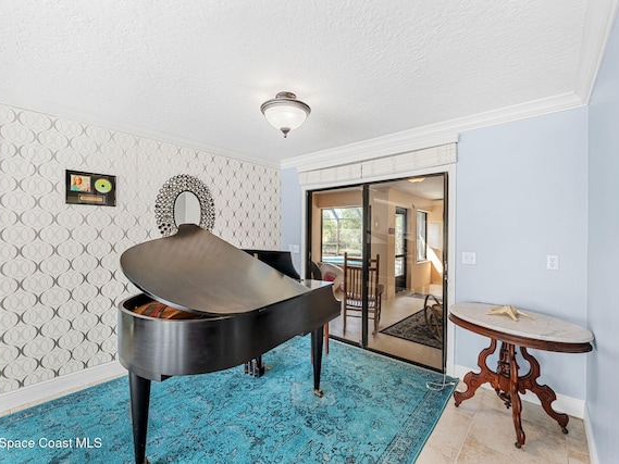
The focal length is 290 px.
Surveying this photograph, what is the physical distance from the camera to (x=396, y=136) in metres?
3.16

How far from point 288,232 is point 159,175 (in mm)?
1911

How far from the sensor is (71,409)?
2.23 meters

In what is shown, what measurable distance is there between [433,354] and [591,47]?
8.86ft

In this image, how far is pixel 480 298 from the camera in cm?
270

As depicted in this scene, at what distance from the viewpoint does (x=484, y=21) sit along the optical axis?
152 centimetres

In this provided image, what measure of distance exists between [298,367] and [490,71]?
2.96m

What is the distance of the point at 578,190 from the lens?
89.3 inches

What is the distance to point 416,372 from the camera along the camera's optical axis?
2924mm

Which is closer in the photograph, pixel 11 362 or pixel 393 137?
pixel 11 362

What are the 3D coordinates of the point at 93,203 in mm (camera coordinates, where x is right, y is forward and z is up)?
(-1997, 2652, 261)

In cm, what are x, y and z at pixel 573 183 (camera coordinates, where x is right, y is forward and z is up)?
(201, 228, 37)

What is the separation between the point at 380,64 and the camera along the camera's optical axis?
189 centimetres

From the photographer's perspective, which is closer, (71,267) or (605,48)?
(605,48)

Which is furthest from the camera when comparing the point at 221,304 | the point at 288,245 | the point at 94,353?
the point at 288,245

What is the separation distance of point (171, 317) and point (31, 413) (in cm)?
155

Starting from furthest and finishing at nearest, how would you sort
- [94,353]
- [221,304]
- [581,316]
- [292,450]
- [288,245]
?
[288,245], [94,353], [581,316], [292,450], [221,304]

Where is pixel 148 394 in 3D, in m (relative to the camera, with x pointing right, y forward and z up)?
(-0.92, 1.64, -0.93)

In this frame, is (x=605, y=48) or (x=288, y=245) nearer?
(x=605, y=48)

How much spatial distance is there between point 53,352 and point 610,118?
13.7 feet

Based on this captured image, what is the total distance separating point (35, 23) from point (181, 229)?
1.31m

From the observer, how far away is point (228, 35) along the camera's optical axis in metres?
1.60

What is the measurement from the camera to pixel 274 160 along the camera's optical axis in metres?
4.31
